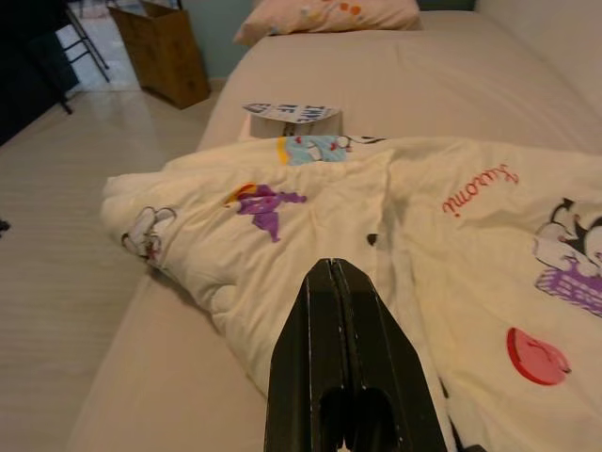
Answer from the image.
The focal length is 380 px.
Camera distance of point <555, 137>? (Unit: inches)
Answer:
It's roughly 31.2 inches from the lens.
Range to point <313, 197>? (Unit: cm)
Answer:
The depth is 53.6 centimetres.
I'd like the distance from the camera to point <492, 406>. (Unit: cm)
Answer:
36.2 centimetres from the camera.
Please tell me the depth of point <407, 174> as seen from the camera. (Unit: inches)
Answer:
Point <407, 174> sits about 24.0 inches away.
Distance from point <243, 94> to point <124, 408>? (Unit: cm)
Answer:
Roughly 70.5 centimetres.
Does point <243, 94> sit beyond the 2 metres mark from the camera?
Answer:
no
